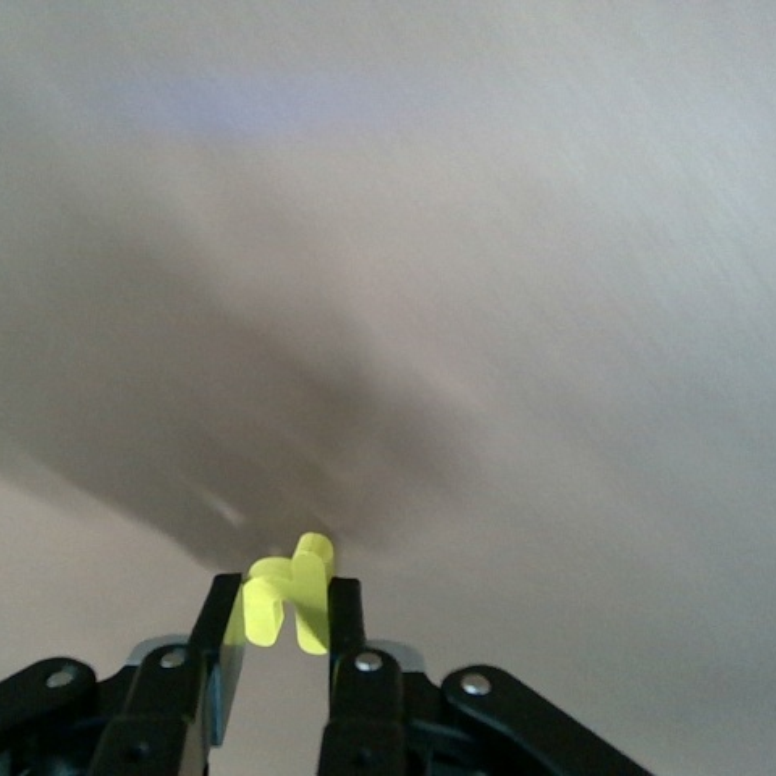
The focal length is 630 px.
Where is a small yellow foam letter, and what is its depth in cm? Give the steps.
Pixel: (288, 592)
Endpoints: (243, 589), (327, 594)
Apparent span = √((327 - 243)² + (594 - 589)²) = 84 px
True span ≈ 2.1 cm
Distance = focal length · true span / apparent span = 630 · 2.1 / 84 = 15.8 cm
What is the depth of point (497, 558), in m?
0.160
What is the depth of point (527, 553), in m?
0.158
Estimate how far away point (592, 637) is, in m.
0.169
